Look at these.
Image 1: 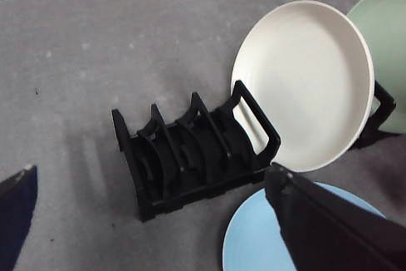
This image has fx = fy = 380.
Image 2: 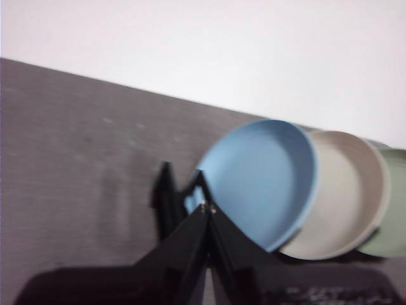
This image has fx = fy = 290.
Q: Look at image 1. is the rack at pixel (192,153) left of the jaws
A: No
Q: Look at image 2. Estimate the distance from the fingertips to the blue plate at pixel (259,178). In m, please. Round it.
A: Approximately 0.28 m
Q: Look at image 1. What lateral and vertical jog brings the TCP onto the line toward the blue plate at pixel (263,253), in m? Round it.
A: 0.12 m right, 0.24 m down
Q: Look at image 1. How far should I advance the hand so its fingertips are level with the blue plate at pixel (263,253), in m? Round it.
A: Approximately 0.22 m
